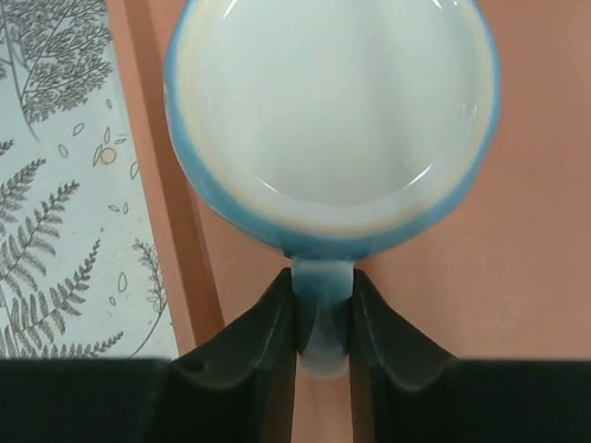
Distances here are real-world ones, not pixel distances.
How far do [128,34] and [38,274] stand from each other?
0.115 m

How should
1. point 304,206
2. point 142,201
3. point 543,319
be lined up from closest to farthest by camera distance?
point 304,206 → point 543,319 → point 142,201

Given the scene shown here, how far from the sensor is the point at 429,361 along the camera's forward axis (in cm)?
7.5

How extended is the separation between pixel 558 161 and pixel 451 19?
0.112 m

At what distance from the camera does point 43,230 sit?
0.723 feet

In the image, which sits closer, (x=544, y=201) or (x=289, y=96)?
(x=289, y=96)

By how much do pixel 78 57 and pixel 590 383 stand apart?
0.806ft

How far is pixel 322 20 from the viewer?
0.106 metres

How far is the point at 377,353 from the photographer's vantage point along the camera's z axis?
8.1 centimetres

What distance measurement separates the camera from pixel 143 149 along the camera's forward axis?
0.594 feet

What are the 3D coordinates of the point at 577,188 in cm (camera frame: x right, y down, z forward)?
(11.8, -1.4, 18.5)

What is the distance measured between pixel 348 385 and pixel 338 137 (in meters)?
0.120

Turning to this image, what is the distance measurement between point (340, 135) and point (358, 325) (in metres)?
0.042

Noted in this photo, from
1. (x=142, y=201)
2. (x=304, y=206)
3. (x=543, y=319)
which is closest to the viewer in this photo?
(x=304, y=206)

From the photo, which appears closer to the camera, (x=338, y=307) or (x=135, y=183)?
(x=338, y=307)

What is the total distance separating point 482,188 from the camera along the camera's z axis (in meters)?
0.189

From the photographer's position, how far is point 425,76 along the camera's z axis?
0.105 metres

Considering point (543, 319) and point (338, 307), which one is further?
point (543, 319)

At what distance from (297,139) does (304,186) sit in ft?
0.036

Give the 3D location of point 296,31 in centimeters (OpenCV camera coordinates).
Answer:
(0.0, -4.4, 10.6)

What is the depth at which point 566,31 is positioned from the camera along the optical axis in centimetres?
19.0

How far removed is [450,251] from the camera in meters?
0.188

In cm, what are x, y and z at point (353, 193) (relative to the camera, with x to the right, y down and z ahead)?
(1.3, -0.6, 10.3)
